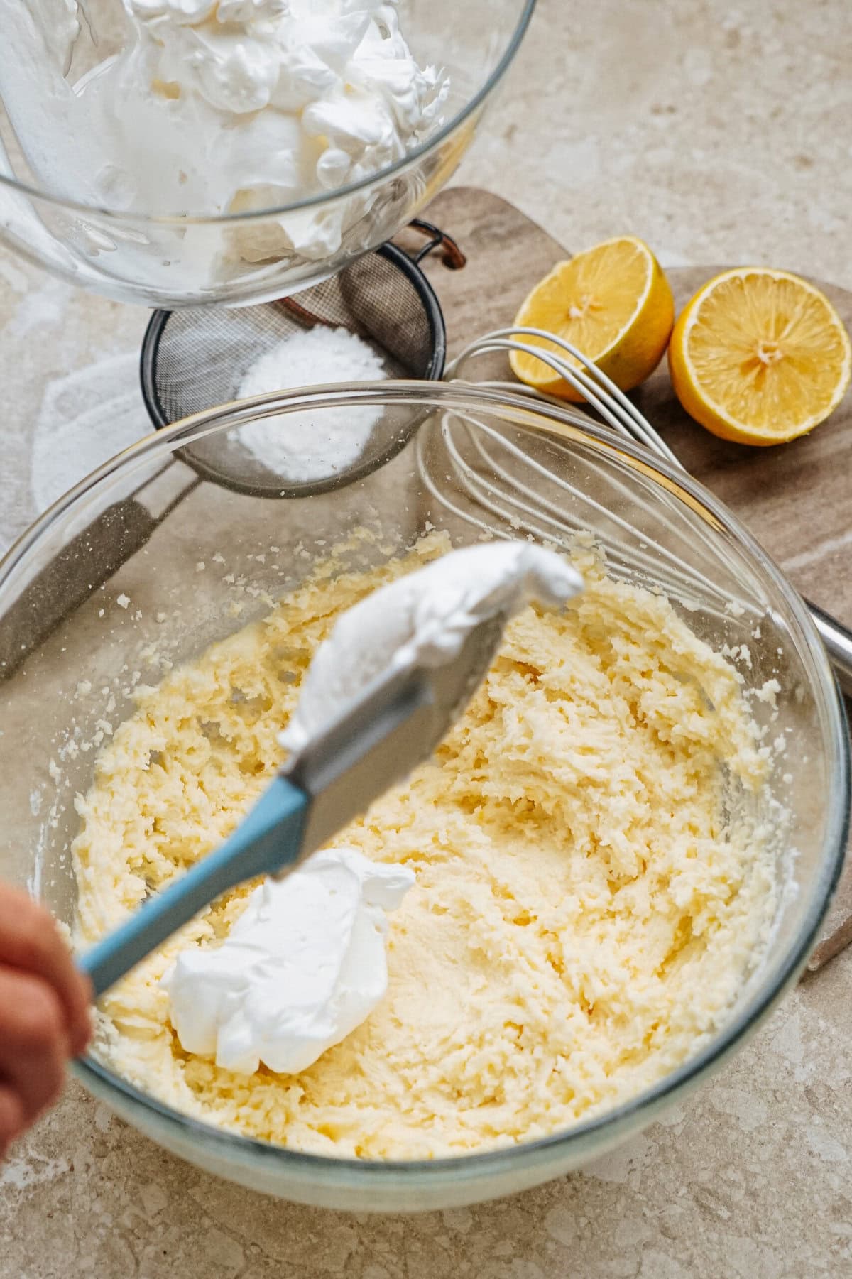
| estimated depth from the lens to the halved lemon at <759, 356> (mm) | 690 |
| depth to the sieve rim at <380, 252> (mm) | 729 |
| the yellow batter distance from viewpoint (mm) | 616 |
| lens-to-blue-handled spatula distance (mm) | 488 |
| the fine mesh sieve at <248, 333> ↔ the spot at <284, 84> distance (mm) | 176 |
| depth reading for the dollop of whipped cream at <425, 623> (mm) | 484 |
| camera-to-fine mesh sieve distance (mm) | 750 |
